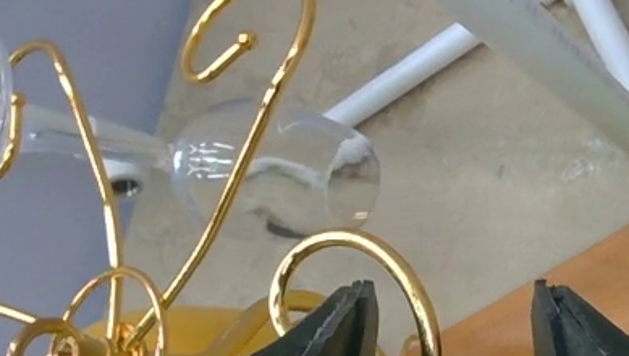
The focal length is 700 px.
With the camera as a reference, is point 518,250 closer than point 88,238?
Yes

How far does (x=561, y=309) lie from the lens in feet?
0.37

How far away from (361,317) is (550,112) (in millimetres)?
416

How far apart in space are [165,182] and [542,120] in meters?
0.45

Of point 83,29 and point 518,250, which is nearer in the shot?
point 518,250

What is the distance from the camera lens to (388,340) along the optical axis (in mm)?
543

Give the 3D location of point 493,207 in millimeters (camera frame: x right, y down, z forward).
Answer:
(134, 23, 513)

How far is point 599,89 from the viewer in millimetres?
291

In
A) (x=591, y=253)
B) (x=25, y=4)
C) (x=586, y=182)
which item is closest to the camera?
(x=591, y=253)

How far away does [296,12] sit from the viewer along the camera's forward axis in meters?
0.74

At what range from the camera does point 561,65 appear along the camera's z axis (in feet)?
0.88

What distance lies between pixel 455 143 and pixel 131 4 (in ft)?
1.56

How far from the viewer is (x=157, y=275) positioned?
779mm

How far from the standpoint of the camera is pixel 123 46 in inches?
33.75

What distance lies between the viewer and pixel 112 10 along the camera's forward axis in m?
0.85

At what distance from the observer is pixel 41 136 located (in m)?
0.56

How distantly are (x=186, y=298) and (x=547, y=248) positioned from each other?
0.39 meters

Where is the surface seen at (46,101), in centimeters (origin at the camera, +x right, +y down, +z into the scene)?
(-27.3, -8.1, 80.3)

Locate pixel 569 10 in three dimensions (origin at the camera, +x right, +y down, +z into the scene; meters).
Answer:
(0.194, -0.128, 0.506)

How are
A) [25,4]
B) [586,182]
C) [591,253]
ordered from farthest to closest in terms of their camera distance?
[25,4]
[586,182]
[591,253]

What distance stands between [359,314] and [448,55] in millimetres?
459

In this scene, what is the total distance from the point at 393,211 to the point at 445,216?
52mm
